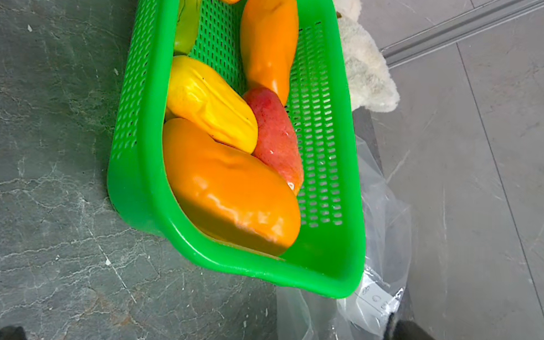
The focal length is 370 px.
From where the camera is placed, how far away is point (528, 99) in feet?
2.493

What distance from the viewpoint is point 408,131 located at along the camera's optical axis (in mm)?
866

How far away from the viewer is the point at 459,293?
0.785 meters

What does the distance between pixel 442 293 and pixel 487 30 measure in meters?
0.490

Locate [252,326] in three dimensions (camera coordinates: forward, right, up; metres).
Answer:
(0.366, -0.022, -0.137)

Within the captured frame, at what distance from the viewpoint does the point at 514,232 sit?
0.752 meters

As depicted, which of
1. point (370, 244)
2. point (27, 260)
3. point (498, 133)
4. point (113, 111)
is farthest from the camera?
point (498, 133)

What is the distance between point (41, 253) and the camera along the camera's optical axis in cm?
21.3

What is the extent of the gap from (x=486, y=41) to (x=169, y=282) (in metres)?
0.783

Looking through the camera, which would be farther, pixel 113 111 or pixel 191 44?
pixel 191 44

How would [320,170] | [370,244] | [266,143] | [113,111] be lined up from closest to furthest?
1. [113,111]
2. [266,143]
3. [320,170]
4. [370,244]

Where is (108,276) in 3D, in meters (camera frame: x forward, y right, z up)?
(0.248, -0.114, -0.069)

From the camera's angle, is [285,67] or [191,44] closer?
[191,44]

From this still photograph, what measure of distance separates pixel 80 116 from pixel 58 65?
3.8 centimetres

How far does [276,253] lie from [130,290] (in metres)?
0.126

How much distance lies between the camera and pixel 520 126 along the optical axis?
764 millimetres

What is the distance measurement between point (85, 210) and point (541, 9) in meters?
0.862

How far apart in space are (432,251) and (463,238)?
0.060 meters

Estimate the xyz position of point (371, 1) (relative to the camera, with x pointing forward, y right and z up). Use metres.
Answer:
(0.708, 0.177, 0.292)

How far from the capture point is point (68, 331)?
21.9 cm

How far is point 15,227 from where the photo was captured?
0.665 ft

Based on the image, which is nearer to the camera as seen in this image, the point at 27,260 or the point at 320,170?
the point at 27,260

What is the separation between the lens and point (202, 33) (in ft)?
1.276
